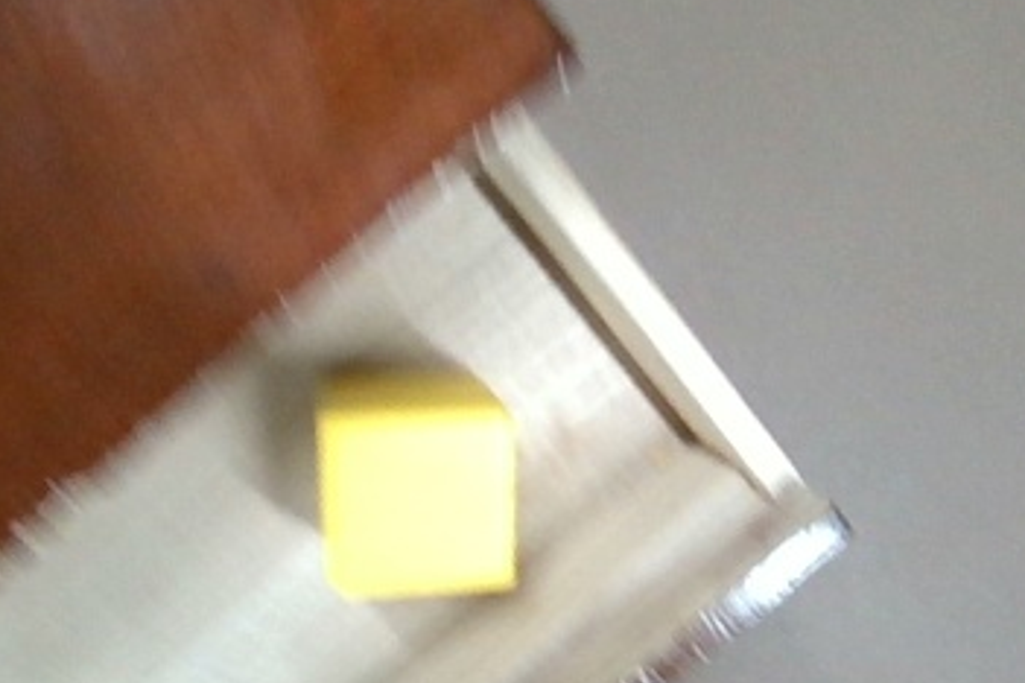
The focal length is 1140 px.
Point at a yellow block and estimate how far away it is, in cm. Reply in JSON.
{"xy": [413, 445], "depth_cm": 29.5}
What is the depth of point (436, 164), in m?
0.239
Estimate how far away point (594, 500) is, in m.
0.356
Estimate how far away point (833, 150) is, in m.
0.461
